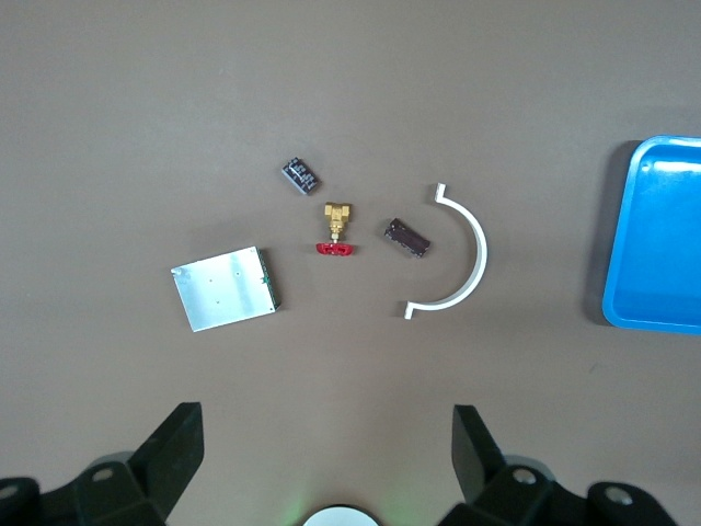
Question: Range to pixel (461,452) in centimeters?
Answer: Around 14.0 cm.

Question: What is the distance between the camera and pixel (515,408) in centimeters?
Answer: Around 66.0 cm.

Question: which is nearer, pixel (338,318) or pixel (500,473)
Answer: Pixel (500,473).

